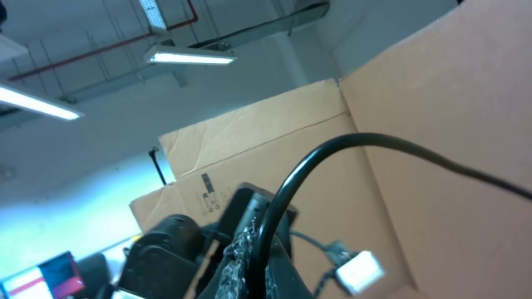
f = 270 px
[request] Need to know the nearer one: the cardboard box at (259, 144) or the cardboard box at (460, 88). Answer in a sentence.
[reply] In the comparison between the cardboard box at (259, 144) and the cardboard box at (460, 88), the closer to the camera is the cardboard box at (460, 88).
